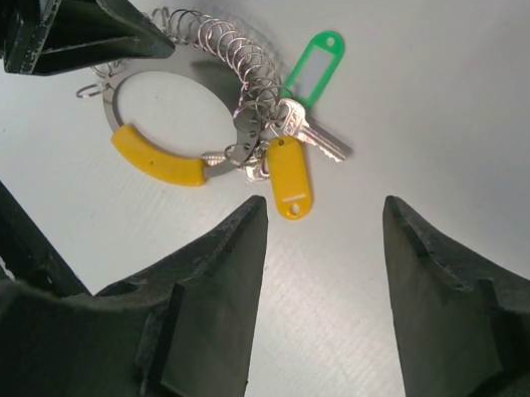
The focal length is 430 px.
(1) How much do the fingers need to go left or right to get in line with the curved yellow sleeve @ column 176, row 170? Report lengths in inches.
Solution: Left by 3.7 in.
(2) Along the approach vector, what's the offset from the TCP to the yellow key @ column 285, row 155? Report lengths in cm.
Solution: Approximately 7.4 cm.
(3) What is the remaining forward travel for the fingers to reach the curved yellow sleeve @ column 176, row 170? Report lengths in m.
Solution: Approximately 0.084 m.
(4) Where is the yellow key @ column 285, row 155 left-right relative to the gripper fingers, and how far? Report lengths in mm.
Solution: Left by 22 mm.
